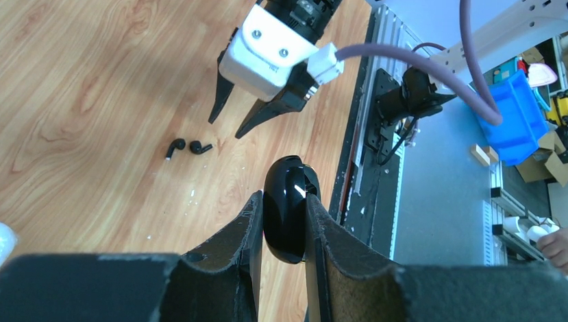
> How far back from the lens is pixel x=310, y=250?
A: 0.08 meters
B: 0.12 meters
B
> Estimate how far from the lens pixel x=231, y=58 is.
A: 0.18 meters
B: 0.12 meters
A
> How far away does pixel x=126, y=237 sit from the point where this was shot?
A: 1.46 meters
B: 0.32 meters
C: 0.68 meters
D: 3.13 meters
B
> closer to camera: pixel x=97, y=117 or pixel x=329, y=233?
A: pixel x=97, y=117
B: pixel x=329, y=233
B
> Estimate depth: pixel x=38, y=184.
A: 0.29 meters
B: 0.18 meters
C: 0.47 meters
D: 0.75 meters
A
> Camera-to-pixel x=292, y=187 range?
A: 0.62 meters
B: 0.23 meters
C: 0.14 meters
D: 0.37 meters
C
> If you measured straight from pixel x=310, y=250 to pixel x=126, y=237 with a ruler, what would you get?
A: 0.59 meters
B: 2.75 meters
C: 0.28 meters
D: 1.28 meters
C
